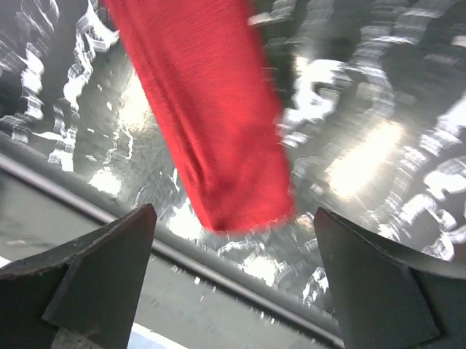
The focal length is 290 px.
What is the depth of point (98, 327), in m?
0.091
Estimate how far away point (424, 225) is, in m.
0.247
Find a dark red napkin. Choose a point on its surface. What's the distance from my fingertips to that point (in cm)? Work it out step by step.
Where the fingertips would meet: pixel (232, 214), depth ≈ 14.9 cm
Dark red napkin: pixel (194, 51), depth ≈ 18.9 cm
Ahead = object depth − fingertip depth = 18.9 − 14.9 = 4.0 cm
Right of the fingertips ≈ -2.6 cm
Down from the fingertips ≈ -10.4 cm
Straight-line distance = √(ahead² + right² + down²) = √(4.0² + (-2.6)² + (-10.4)²) = 11.4 cm
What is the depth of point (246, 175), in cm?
21.5
